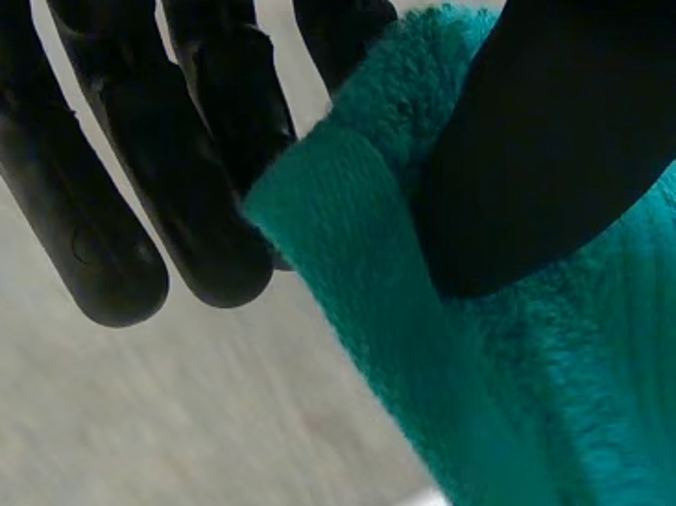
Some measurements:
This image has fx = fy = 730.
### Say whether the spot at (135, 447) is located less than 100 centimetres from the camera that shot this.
Yep

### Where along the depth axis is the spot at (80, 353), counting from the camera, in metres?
0.587

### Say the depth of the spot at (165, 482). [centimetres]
60.0

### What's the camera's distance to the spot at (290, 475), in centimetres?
64.0

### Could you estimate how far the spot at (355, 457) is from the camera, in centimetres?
66.4

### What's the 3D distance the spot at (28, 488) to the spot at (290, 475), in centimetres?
22.2

